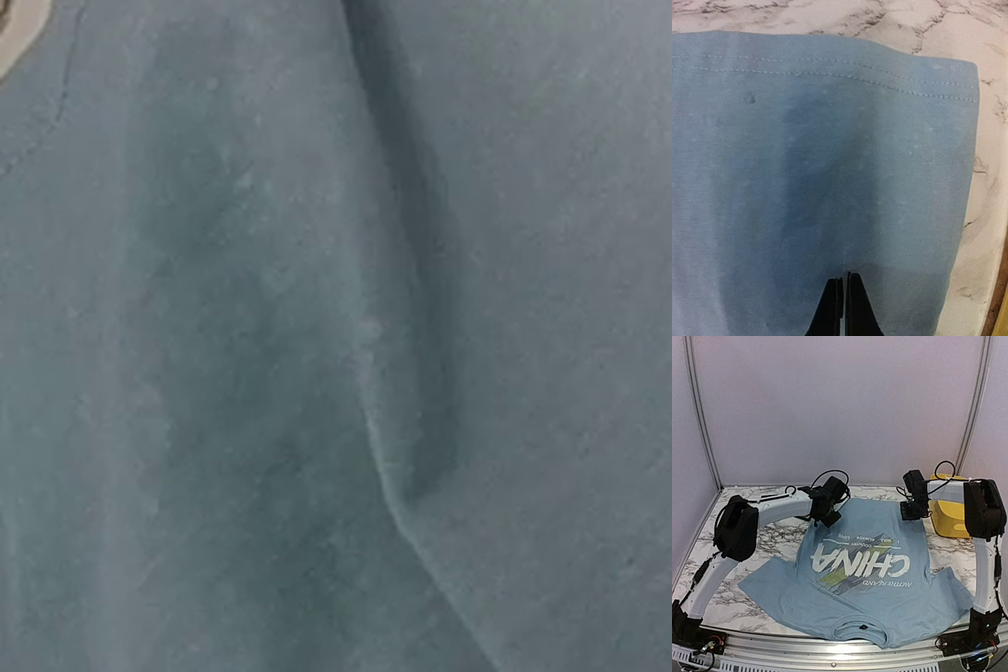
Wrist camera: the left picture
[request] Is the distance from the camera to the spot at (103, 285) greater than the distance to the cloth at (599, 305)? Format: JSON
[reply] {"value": true}
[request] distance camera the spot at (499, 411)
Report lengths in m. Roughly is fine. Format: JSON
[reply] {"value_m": 0.12}
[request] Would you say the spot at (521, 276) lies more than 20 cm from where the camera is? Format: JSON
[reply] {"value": false}
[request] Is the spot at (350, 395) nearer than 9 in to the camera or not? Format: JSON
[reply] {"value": true}
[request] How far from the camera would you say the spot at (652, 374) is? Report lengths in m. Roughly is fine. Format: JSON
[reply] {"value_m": 0.11}
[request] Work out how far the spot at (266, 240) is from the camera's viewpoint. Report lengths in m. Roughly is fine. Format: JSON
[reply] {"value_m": 0.13}
